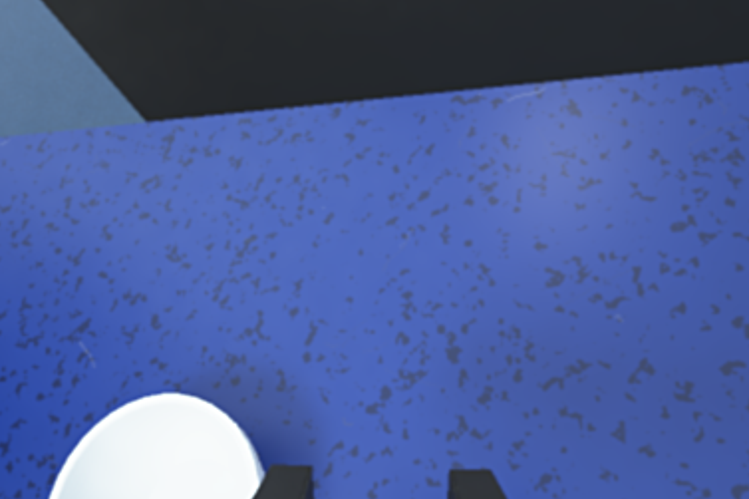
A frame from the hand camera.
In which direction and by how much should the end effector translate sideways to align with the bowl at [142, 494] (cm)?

left by 9.9 cm

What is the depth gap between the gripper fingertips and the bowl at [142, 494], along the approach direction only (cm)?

about 7.8 cm

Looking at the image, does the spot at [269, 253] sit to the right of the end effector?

no

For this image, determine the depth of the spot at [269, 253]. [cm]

about 25.0 cm

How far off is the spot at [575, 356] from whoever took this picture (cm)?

about 19.9 cm

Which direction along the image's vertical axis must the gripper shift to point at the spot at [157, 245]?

up

